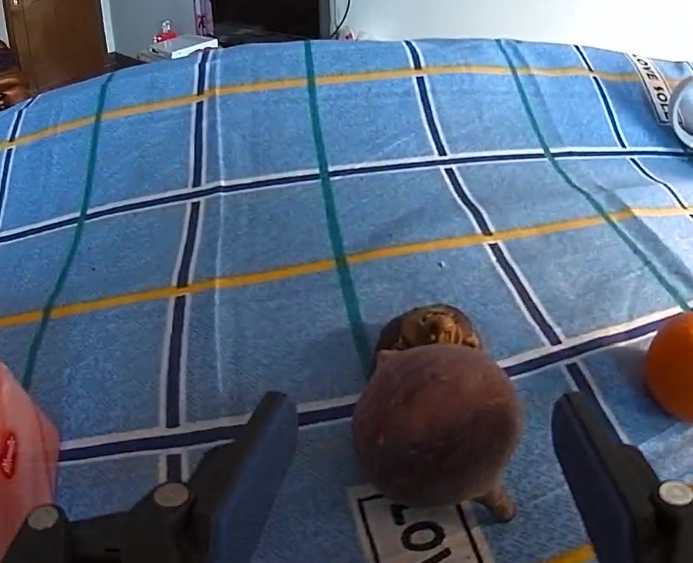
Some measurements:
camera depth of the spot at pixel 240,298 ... 209 millimetres
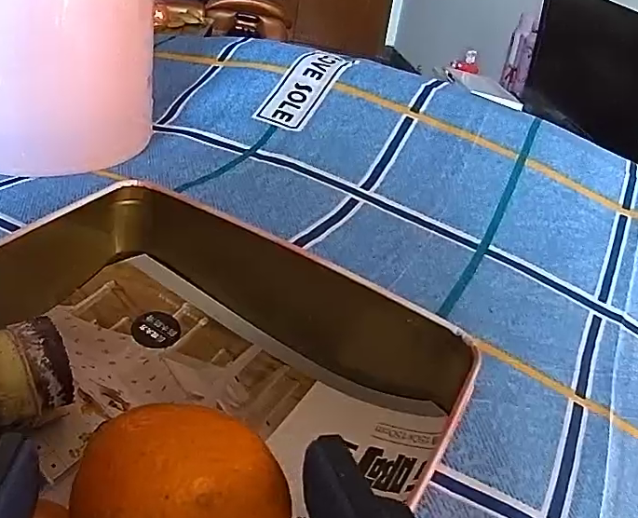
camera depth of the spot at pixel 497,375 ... 236 millimetres
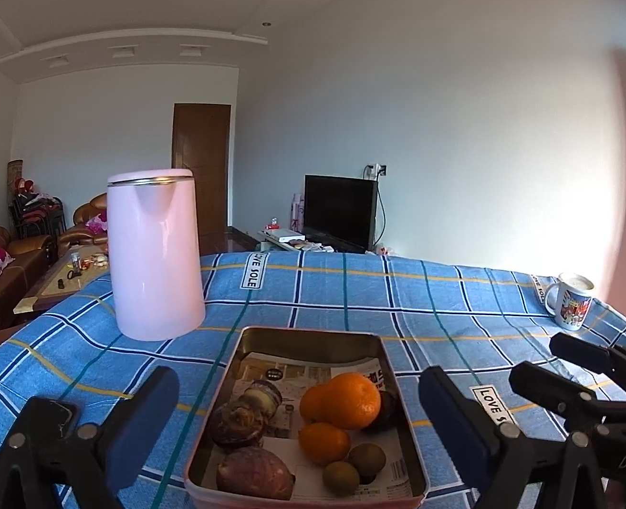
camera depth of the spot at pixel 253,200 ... 3695 millimetres
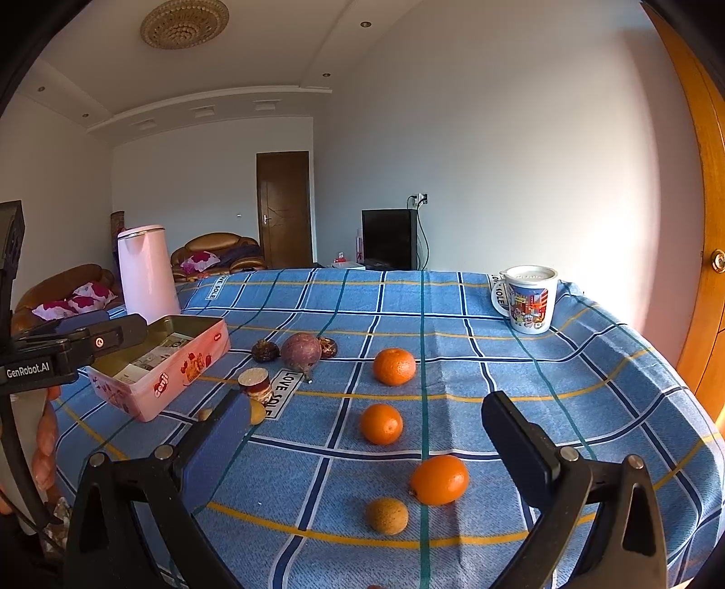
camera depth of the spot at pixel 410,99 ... 1600 millimetres
